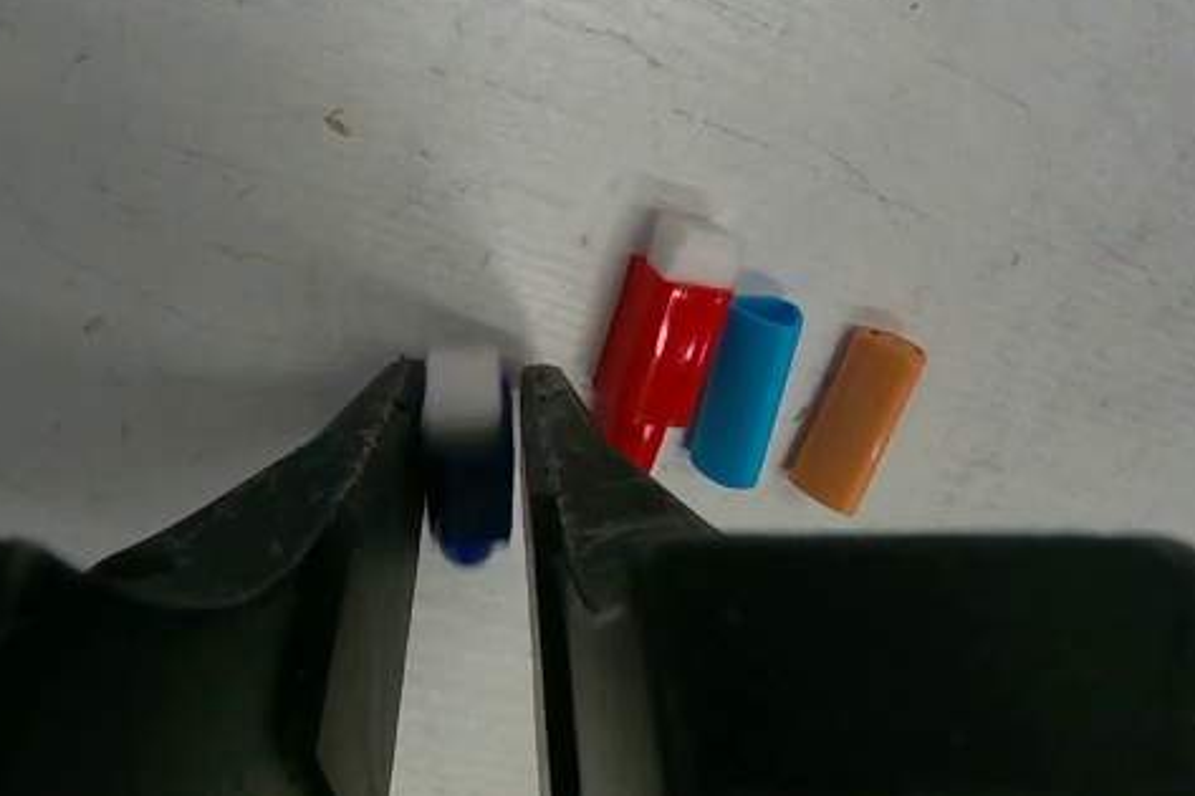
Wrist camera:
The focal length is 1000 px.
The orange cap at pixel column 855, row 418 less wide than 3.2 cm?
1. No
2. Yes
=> 2. Yes
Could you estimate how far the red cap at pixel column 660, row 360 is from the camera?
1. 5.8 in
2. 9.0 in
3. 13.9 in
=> 1. 5.8 in
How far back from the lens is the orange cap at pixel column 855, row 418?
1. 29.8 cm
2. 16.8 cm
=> 2. 16.8 cm
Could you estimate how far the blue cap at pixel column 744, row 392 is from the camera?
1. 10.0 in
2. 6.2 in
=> 2. 6.2 in
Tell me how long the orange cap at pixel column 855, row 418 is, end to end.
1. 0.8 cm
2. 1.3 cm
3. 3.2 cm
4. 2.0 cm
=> 3. 3.2 cm
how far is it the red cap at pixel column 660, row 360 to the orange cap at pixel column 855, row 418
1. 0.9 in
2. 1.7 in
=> 2. 1.7 in
